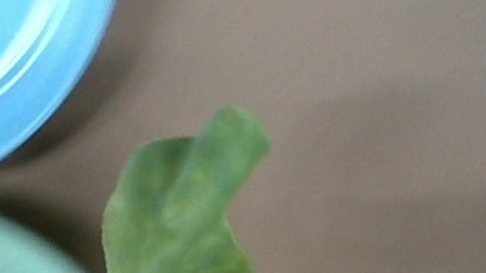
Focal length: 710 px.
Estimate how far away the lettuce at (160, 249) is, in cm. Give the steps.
True span ≈ 3.4 cm
Edge pixels: (102, 244), (247, 257)
Span in the image = sqrt((247 - 102)^2 + (257 - 244)^2) = 146 px
Depth = focal length * true span / span in the image = 710 * 3.4 / 146 = 16.5 cm
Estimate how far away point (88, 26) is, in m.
0.232
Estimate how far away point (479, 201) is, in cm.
26.0
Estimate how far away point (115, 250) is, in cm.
16.1
